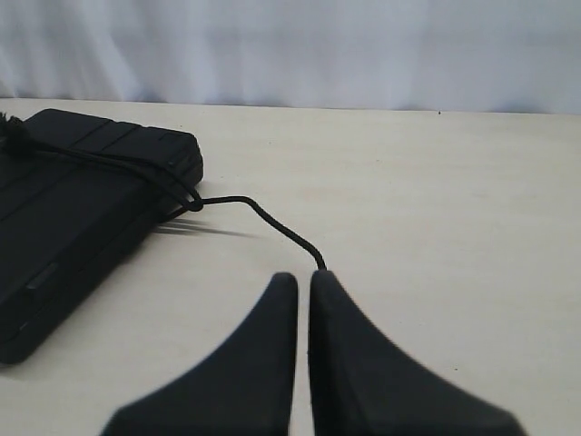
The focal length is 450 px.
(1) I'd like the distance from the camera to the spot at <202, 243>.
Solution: approx. 43.2 cm
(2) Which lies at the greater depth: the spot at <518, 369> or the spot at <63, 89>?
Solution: the spot at <63, 89>
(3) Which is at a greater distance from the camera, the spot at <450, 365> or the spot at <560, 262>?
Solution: the spot at <560, 262>
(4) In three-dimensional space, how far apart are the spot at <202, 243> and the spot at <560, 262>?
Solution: approx. 33.0 cm
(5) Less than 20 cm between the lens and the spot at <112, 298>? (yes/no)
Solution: no
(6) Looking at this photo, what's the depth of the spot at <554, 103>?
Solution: approx. 68.6 cm
